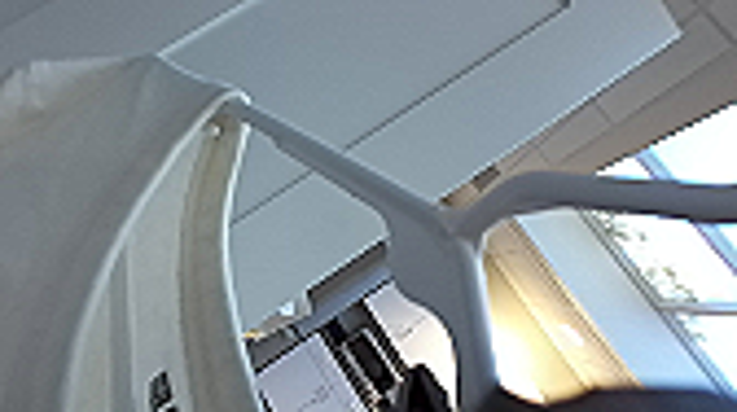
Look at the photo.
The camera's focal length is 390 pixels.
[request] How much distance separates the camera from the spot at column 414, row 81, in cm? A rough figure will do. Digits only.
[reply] 51
